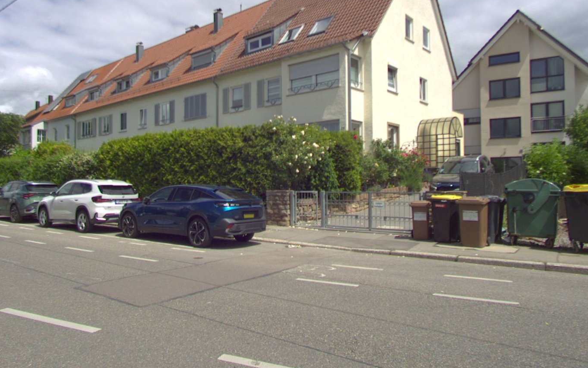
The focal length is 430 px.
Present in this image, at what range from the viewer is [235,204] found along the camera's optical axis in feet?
32.9

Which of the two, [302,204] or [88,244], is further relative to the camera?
[302,204]

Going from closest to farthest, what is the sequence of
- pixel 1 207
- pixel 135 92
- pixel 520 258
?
pixel 520 258 → pixel 1 207 → pixel 135 92

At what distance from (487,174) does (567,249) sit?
3715 millimetres

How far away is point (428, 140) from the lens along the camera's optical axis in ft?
82.3

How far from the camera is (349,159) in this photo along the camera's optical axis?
16341 millimetres

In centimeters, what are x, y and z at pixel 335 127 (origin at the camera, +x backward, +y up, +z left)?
(-1980, 247, -183)

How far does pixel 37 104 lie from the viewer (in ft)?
209

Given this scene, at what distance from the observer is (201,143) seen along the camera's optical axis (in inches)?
598

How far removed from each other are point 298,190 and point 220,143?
3101 millimetres

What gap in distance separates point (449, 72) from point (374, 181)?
12666 millimetres

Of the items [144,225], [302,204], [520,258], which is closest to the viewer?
[520,258]

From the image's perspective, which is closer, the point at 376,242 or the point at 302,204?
the point at 376,242

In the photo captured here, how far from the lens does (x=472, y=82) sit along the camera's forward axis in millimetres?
33674

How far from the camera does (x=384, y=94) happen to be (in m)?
20.9

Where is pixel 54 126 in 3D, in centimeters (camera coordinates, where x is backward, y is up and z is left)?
(-4094, 562, 2403)

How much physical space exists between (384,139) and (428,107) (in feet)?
19.2

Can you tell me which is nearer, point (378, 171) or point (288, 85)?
point (378, 171)

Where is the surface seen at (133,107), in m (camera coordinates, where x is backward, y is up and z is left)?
(-32.17, 5.75, 12.42)

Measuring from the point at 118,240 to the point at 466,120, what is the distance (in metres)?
29.5

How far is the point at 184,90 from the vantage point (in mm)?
28220

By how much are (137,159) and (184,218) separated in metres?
8.09

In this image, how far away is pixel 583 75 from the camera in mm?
31066
